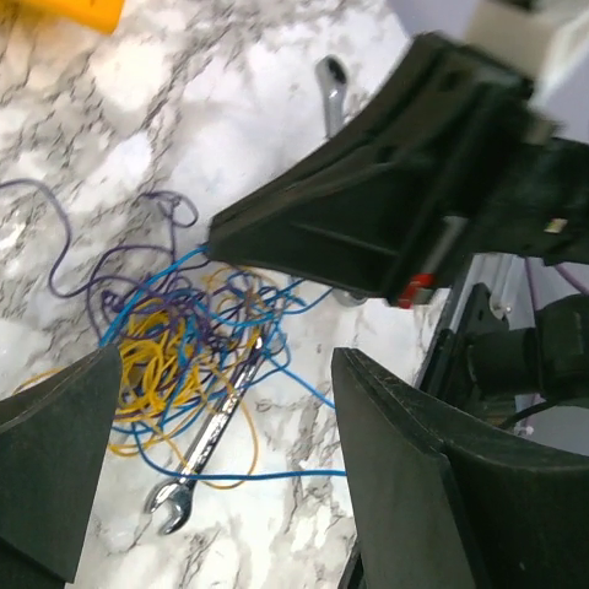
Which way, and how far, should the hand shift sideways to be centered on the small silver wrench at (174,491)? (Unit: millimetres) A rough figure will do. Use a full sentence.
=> Measured left/right from the fingertips, the small silver wrench at (174,491) sits 35mm left.
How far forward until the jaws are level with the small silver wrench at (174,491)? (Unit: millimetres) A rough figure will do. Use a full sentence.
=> The remaining forward travel before the fingers are even with the small silver wrench at (174,491) is 6mm.
